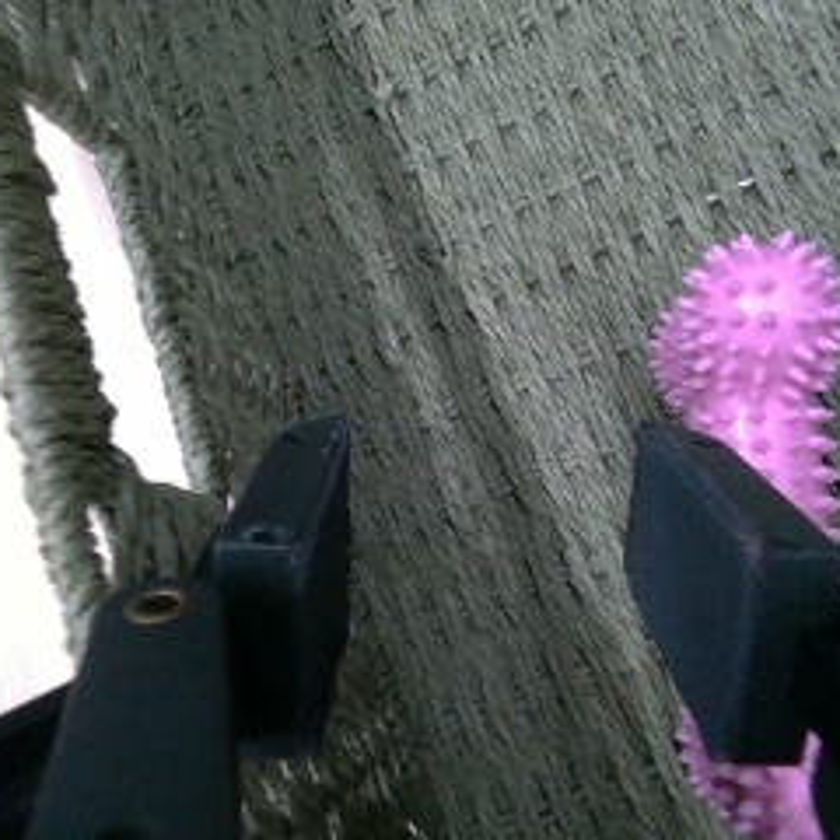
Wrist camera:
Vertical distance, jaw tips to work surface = 0.096 m
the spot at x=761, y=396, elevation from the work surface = 0.036 m
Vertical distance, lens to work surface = 0.207 m
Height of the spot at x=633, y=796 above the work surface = 0.000 m
